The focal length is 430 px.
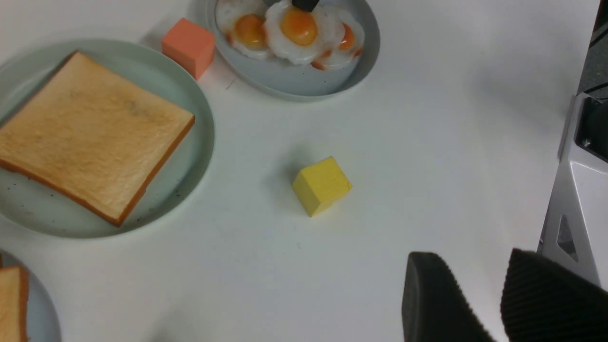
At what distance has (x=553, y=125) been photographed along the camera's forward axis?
20.37 inches

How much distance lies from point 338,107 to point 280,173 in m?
0.104

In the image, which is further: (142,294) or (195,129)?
(195,129)

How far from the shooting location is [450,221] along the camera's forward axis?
0.427 meters

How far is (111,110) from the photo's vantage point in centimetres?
37.1

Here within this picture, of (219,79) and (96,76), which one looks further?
(219,79)

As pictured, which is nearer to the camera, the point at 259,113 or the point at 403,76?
the point at 259,113

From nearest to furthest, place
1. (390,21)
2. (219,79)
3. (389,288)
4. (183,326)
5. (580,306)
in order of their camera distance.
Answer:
(580,306) → (183,326) → (389,288) → (219,79) → (390,21)

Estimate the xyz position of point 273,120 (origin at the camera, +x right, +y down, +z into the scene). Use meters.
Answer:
(-0.030, -0.051, 0.433)

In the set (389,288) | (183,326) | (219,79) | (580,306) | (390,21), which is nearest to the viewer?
(580,306)

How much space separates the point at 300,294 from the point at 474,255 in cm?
17.7

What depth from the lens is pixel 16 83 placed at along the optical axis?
1.239 feet

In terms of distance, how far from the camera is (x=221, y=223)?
0.375 metres

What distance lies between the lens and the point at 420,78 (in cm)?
50.3

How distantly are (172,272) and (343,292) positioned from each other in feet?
0.470

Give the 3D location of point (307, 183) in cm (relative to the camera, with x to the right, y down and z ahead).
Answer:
(0.3, 1.1, 36.9)

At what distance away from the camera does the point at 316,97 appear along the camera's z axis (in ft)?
1.426

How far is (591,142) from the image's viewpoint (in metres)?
0.504

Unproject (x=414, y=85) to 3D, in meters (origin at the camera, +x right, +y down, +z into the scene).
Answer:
(0.126, -0.098, 0.496)

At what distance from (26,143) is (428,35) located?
44.4cm

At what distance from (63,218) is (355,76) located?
1.010ft

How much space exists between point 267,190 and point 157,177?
97 millimetres

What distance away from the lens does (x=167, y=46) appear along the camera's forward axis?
40.0 centimetres
